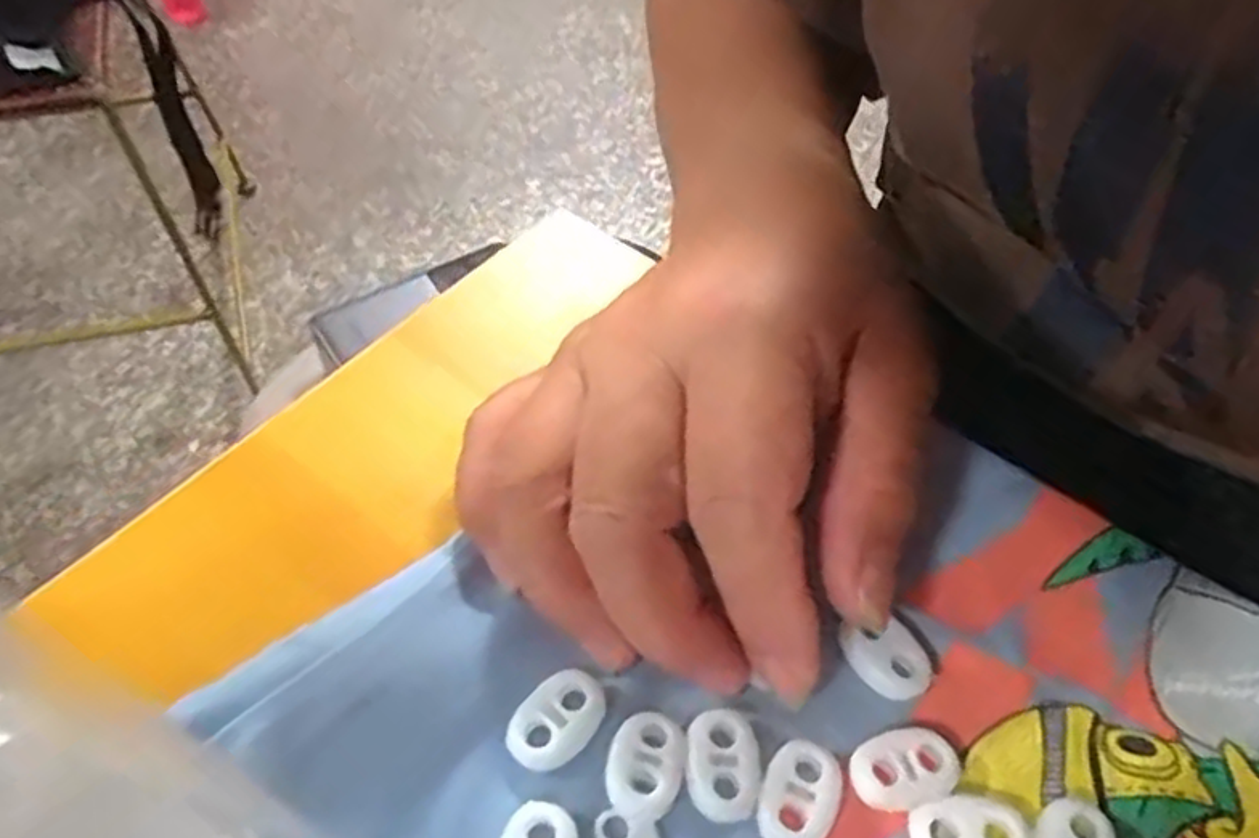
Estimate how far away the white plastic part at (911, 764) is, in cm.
18.6
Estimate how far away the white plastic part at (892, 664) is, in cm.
19.9
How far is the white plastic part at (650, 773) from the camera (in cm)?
18.4
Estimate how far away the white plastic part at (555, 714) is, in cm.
18.8
